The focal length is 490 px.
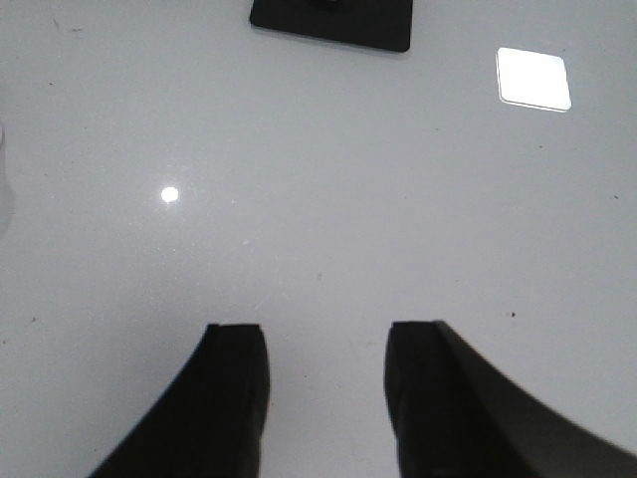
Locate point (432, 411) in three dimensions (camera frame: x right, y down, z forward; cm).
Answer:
(2.0, 3.2, 8.5)

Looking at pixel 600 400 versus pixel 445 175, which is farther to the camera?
pixel 445 175

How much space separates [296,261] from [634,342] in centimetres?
26.4

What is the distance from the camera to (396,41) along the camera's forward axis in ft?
1.642

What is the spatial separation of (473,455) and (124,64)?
1.523 feet

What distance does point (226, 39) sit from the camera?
481mm

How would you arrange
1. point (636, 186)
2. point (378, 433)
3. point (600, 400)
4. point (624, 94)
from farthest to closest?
1. point (624, 94)
2. point (636, 186)
3. point (600, 400)
4. point (378, 433)

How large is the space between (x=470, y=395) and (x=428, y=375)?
1.1 centimetres

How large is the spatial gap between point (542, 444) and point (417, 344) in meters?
0.035

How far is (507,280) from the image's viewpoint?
0.388m

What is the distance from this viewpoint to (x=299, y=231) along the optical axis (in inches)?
15.32

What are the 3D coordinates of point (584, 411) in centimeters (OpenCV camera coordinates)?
(18.8, 12.9, 34.6)

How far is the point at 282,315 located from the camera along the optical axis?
0.356 meters

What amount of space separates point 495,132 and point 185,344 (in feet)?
1.083

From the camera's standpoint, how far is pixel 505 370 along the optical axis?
1.161 ft

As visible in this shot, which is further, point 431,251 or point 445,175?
point 445,175

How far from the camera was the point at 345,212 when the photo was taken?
402 millimetres

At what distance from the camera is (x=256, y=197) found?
15.74 inches

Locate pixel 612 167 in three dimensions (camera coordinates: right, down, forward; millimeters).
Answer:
(273, -55, 455)

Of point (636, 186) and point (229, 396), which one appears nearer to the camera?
point (229, 396)

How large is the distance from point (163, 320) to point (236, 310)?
0.165 ft

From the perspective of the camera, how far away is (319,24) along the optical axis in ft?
1.641

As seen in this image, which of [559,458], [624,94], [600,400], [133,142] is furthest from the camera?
[624,94]
